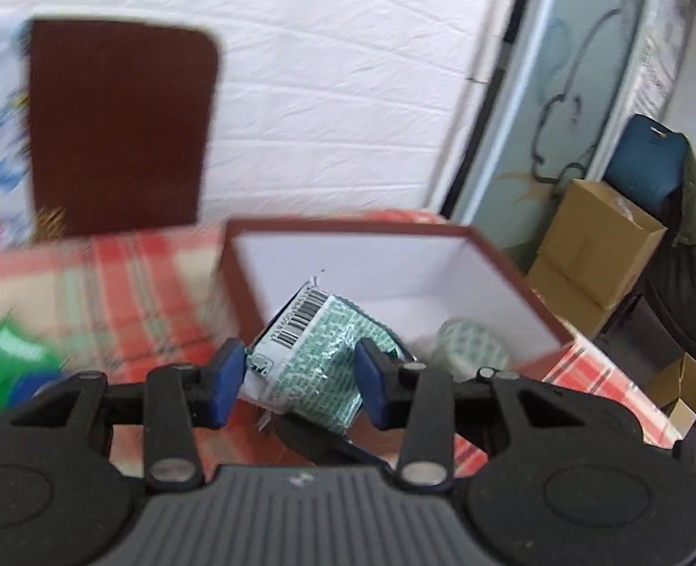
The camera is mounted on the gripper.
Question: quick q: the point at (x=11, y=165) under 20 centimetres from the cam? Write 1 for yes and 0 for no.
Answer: 0

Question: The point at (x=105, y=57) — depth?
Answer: about 31.9 centimetres

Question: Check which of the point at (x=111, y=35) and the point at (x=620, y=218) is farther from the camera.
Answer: the point at (x=620, y=218)

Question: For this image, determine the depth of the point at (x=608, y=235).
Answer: about 112.7 centimetres

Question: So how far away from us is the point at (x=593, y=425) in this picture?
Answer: about 7.3 centimetres

